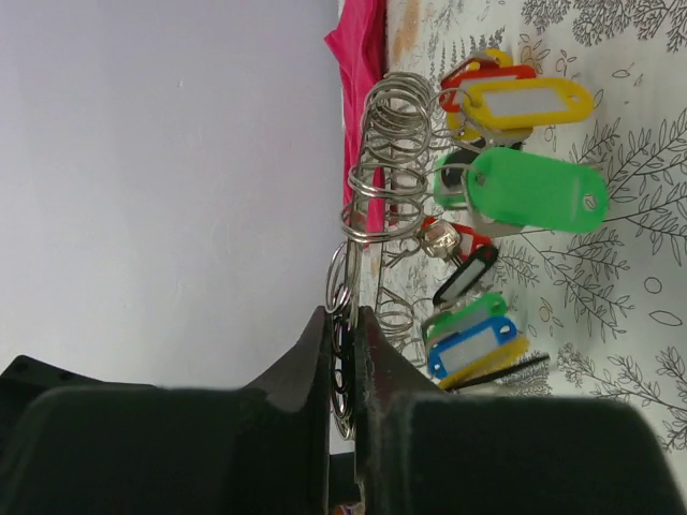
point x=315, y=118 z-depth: 30.7 inches
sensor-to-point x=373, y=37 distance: 16.7 inches
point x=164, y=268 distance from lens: 30.5 inches
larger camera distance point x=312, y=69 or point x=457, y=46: point x=312, y=69
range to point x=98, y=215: 29.2 inches
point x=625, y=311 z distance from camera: 6.0 inches
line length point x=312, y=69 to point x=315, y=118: 3.4 inches
